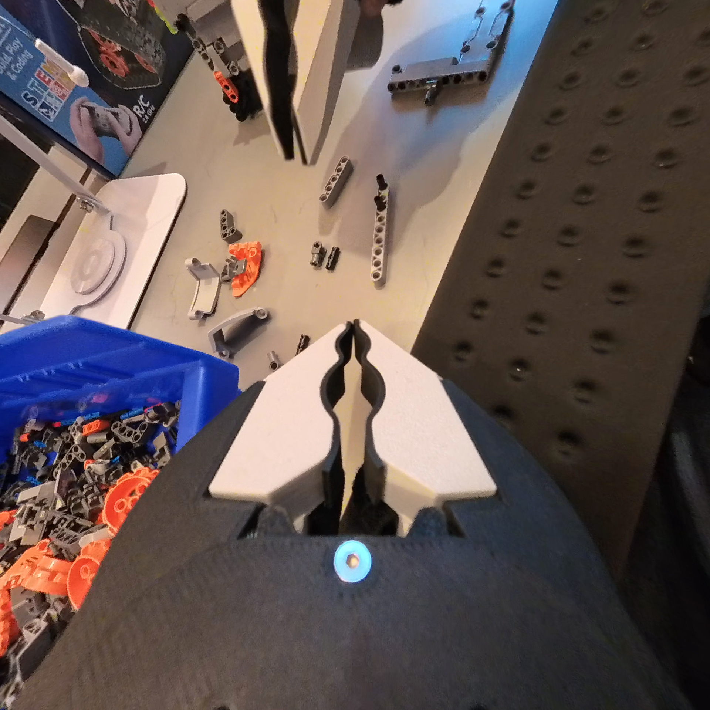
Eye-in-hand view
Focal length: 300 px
1. How far off is the point at [311, 2] from whoever took this picture?
1) 12.2 cm 2) 6.7 cm
1
2. For this image, is the point at [42, 345] less than 30 cm away from the camera?
1) Yes 2) No
1
3. what is distance of the point at [133, 3] to the camera
1) 16.2 cm 2) 4.4 cm 3) 31.3 cm 4) 8.4 cm
3
4. Does the camera see the point at [254, 239] from a shorter distance than the point at [658, 568]?
1) Yes 2) No
2
5. is the point at [572, 690] closer than 2 cm to the camera
1) No 2) Yes
1
6. How far does the point at [571, 501] lie from the point of view of this shot?
1) 10.8 cm 2) 6.0 cm
1
7. What's the distance between the point at [571, 501] and the point at [42, 345]?
1) 10.4 cm 2) 2.3 cm 3) 22.4 cm 4) 4.9 cm
3
